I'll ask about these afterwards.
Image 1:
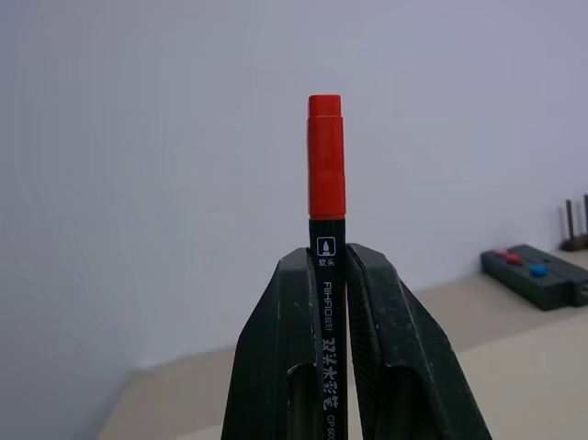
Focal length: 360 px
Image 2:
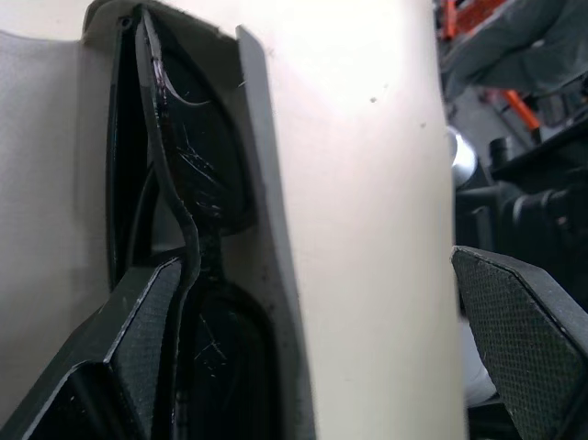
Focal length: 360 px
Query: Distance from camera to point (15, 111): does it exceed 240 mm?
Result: no
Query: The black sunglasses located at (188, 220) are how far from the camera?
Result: 95 mm
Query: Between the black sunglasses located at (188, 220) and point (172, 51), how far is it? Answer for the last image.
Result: 50 mm
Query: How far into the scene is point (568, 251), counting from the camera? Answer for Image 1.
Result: 686 mm
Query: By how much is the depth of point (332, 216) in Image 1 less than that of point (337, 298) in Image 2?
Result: 47 mm
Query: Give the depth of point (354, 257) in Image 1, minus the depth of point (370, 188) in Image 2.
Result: -86 mm
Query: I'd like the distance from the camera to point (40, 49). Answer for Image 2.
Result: 109 mm
